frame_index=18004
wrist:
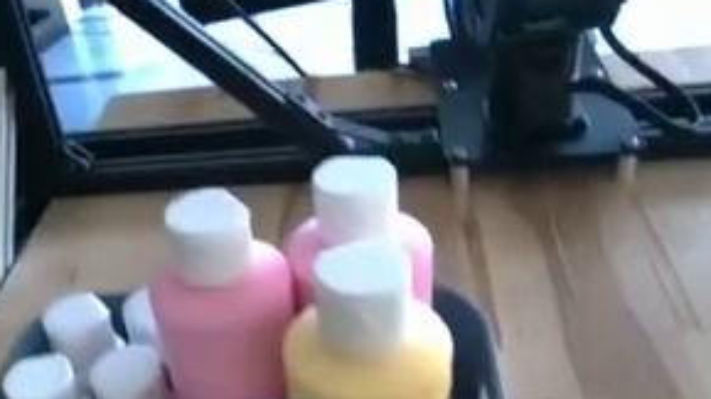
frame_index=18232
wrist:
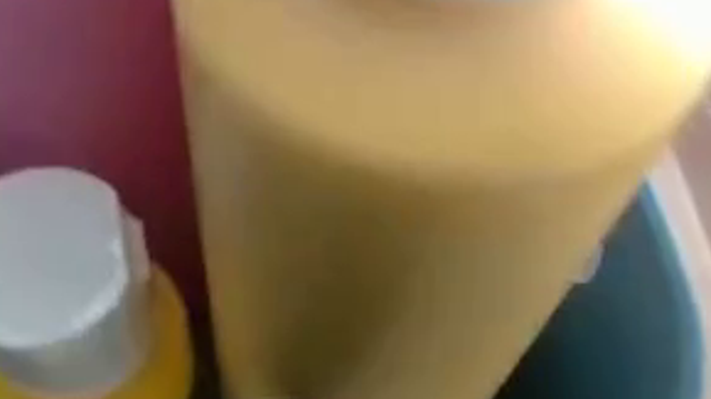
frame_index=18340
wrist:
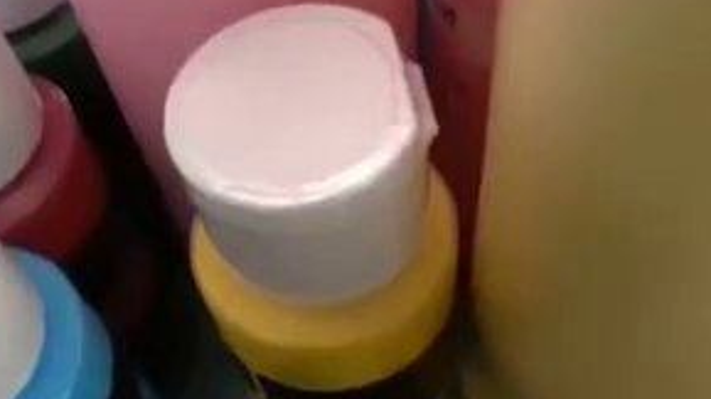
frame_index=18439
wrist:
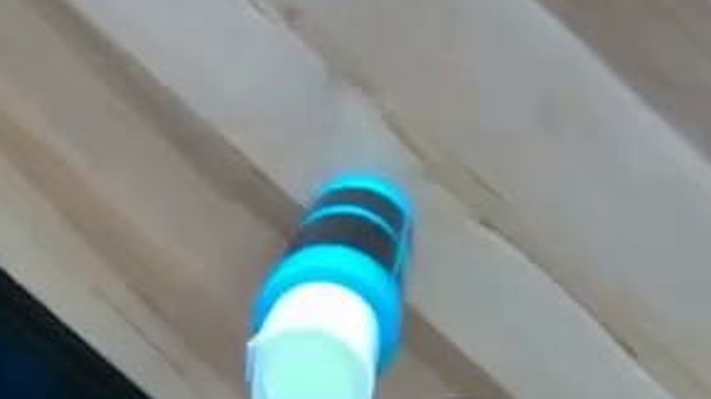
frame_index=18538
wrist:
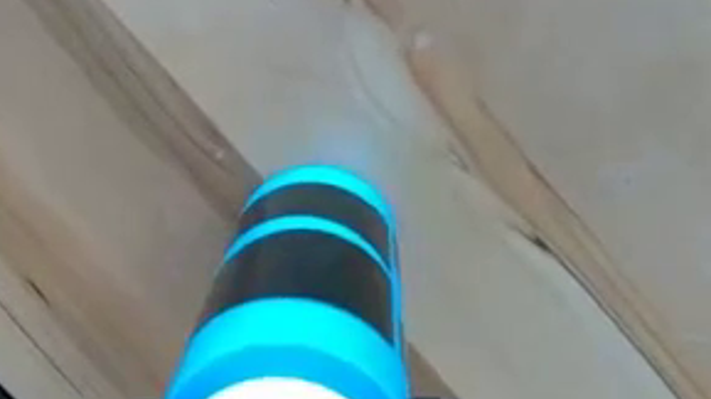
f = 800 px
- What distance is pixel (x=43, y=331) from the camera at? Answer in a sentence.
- That's 7.4 inches.
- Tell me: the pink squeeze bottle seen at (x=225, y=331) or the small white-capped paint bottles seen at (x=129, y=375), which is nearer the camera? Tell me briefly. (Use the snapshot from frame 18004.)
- Should be the pink squeeze bottle.
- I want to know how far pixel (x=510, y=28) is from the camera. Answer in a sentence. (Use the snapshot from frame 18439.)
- The depth is 9.1 inches.
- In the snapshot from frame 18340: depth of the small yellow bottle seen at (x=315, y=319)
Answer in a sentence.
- Its depth is about 3.5 inches.
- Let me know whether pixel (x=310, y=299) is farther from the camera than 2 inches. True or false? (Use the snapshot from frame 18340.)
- True
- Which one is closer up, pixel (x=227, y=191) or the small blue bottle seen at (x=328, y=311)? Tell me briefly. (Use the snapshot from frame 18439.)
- Closer: the small blue bottle seen at (x=328, y=311)
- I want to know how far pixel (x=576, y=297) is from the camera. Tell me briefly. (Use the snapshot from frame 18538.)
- 6.7 inches, roughly.
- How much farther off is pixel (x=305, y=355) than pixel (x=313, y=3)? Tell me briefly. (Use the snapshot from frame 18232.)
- Just about 1.1 inches.
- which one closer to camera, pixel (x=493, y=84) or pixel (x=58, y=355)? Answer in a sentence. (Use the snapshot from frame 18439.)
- It's pixel (x=493, y=84).
